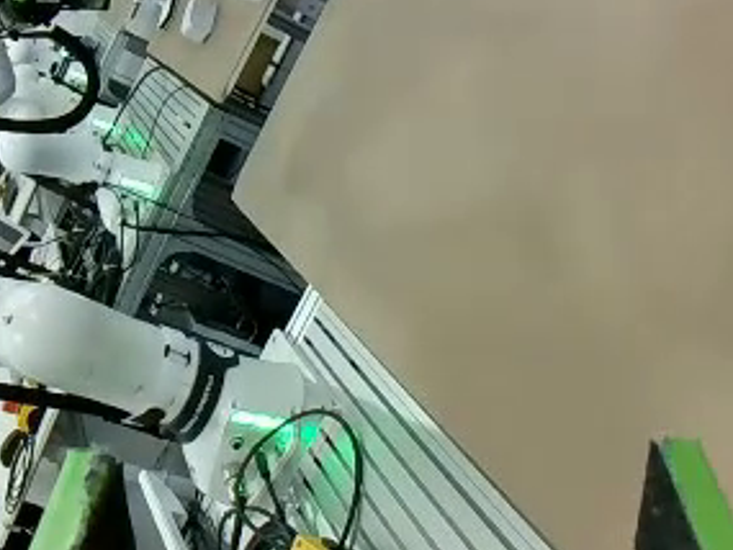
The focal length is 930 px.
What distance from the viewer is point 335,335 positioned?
3.848ft

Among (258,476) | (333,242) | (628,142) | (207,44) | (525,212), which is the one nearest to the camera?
(628,142)

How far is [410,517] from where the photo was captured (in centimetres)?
91.2

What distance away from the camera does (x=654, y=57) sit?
0.627 meters

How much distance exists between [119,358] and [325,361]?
10.44 inches

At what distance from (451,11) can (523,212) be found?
12.23 inches

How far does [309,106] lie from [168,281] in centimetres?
111.0

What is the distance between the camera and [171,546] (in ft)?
4.037

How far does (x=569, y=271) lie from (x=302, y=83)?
2.171ft

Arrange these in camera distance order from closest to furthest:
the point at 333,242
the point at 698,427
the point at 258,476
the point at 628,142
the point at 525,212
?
the point at 698,427, the point at 628,142, the point at 525,212, the point at 333,242, the point at 258,476

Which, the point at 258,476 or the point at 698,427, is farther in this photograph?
the point at 258,476

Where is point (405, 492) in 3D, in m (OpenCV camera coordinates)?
(0.040, 0.222, 0.932)

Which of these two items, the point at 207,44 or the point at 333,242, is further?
the point at 207,44

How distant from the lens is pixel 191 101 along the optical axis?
78.72 inches

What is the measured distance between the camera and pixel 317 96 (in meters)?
1.136

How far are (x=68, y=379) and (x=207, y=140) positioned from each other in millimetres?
960

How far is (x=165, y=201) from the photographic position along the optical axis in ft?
6.300

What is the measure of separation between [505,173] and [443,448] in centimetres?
30.6

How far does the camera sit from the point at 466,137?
31.66 inches

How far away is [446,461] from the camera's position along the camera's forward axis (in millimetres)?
899

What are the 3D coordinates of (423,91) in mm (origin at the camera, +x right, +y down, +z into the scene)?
(56, -181, 905)

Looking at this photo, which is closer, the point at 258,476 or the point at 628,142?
the point at 628,142

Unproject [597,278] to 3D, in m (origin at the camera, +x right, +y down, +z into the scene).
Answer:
(0.152, 0.003, 0.600)
